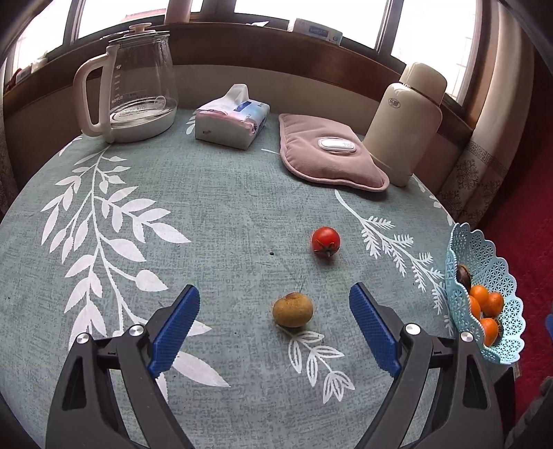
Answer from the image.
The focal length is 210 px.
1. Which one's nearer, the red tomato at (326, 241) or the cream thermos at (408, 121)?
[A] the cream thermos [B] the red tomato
[B] the red tomato
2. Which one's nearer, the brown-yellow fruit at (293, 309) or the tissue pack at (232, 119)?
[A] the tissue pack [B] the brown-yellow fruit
[B] the brown-yellow fruit
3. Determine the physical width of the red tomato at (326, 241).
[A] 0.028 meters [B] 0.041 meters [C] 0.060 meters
[A] 0.028 meters
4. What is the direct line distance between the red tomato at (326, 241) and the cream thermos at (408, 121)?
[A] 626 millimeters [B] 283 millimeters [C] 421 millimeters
[B] 283 millimeters
